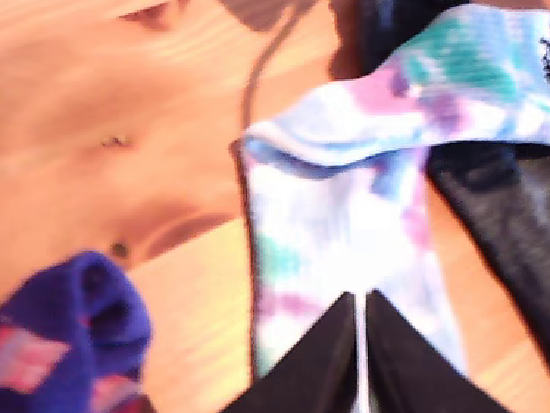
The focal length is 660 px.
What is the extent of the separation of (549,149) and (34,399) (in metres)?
0.216

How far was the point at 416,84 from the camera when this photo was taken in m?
0.257

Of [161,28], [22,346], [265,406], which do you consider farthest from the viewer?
[161,28]

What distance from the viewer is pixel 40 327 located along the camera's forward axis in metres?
0.181

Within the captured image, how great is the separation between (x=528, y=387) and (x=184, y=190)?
14.8 centimetres

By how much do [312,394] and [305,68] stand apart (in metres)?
0.203

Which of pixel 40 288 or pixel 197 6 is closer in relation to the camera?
pixel 40 288

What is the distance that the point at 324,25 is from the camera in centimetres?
28.6

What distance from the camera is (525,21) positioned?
0.952 feet

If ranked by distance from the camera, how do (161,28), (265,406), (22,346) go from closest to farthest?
(265,406) → (22,346) → (161,28)

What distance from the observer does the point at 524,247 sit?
0.837 ft

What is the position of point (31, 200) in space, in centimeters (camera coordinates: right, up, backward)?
(-8.1, 0.2, -23.4)

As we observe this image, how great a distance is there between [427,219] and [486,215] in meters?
0.024

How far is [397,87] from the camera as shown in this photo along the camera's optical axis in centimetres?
25.6

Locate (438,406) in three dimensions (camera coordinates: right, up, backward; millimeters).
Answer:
(21, -26, -86)

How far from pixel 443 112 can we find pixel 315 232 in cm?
6.9

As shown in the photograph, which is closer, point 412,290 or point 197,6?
point 412,290

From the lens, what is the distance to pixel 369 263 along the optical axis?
0.790 ft

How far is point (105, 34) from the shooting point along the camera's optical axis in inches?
10.34

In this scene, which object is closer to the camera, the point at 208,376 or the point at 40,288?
the point at 40,288

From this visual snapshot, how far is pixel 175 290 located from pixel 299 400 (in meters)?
0.146

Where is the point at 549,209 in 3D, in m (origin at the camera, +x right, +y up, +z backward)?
(0.112, -0.001, -0.263)

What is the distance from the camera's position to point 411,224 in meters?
0.253
